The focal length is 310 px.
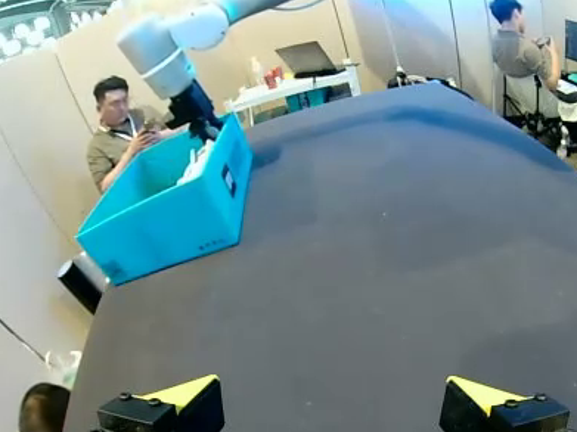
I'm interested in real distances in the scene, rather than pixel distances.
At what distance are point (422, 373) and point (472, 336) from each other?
2.66 inches

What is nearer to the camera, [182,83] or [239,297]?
[239,297]

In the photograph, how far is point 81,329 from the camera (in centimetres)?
148.8

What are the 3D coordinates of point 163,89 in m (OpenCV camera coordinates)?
(-0.263, -0.266, 0.571)

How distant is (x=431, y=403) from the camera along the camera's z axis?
8.88 inches

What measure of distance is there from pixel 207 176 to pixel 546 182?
56.7 centimetres

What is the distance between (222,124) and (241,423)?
2.123ft

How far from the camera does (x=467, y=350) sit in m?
0.252

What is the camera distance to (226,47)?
2178 mm

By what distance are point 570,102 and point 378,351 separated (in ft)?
7.153

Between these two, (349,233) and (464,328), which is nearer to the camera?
(464,328)

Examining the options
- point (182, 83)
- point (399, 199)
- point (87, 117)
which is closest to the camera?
point (399, 199)

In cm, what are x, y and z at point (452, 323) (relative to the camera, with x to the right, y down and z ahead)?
(17.2, 11.1, 28.3)

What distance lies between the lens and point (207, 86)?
7.823 ft

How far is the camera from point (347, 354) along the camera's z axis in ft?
0.986

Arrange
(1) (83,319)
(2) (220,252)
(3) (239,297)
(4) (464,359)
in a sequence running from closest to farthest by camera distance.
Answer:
1. (4) (464,359)
2. (3) (239,297)
3. (2) (220,252)
4. (1) (83,319)

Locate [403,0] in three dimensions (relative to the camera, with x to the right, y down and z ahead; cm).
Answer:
(70.3, -153.9, 168.4)

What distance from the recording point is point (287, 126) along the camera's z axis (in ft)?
3.123

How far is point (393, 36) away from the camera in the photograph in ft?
6.133

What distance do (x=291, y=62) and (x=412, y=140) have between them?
1.459 metres

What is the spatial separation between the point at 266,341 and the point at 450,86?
2037mm

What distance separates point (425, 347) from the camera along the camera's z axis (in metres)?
0.274

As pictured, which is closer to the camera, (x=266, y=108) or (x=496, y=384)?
(x=496, y=384)
